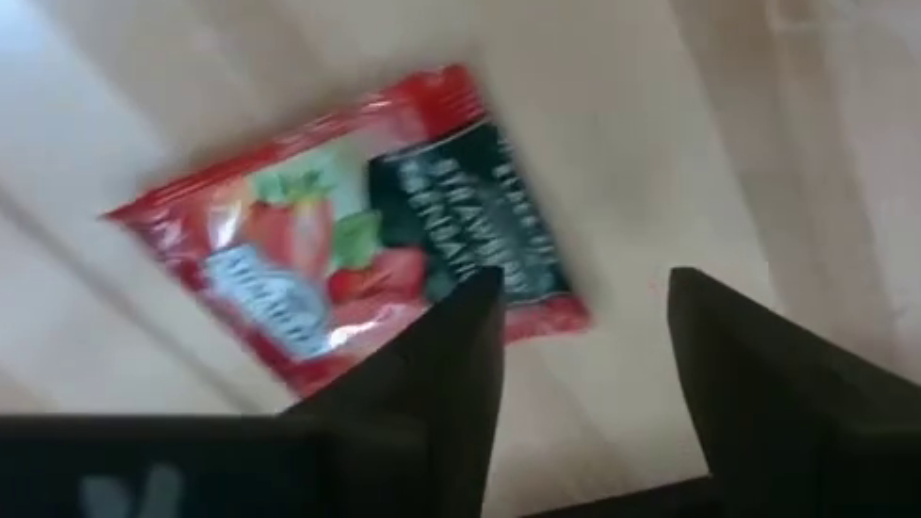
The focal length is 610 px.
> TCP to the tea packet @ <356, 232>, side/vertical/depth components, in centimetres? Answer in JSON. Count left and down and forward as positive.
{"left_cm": 4.4, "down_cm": -0.4, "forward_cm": 1.3}
